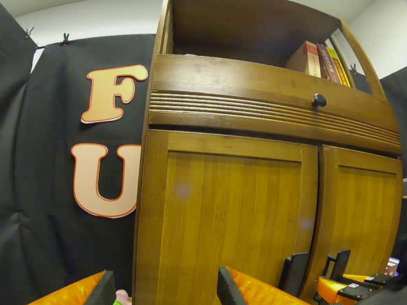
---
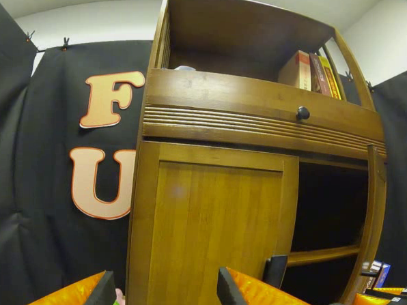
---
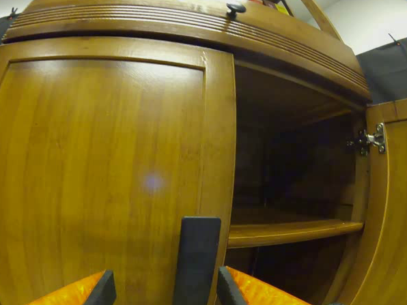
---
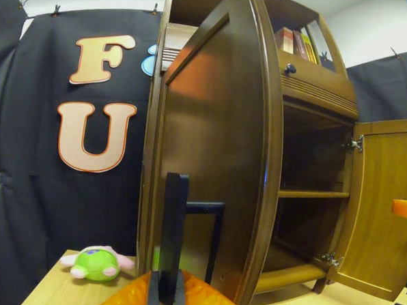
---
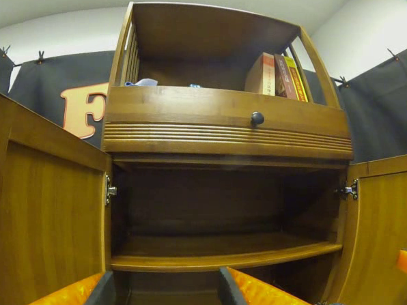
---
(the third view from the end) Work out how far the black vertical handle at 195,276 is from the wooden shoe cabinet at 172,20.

0.287 m

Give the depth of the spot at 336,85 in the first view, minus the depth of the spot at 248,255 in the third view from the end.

-0.188 m

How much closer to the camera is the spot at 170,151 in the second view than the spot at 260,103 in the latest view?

0.101 m

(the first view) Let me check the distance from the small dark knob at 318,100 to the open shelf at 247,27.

0.563 m

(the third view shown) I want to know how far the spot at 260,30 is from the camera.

0.241 m

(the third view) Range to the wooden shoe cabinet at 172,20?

0.204 m

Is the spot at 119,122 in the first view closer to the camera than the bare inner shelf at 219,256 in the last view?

no

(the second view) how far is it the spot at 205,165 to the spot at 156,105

0.141 m

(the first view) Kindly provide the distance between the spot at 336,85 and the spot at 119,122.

0.743 m

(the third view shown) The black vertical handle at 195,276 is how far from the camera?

0.146 m

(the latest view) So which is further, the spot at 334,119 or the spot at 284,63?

the spot at 284,63

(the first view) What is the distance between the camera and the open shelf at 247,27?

0.695 m

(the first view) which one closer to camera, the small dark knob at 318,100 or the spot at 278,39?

the small dark knob at 318,100

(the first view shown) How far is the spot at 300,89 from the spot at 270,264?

0.336 m

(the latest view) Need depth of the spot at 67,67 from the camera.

0.915 m

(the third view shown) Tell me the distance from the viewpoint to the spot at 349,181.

0.332 m

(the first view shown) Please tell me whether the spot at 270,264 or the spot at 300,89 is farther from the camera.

the spot at 300,89

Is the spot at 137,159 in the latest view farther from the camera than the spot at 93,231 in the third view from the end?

yes

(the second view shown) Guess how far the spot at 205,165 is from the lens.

0.343 m

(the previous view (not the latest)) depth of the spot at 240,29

0.164 m

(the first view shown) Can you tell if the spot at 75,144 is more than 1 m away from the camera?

no

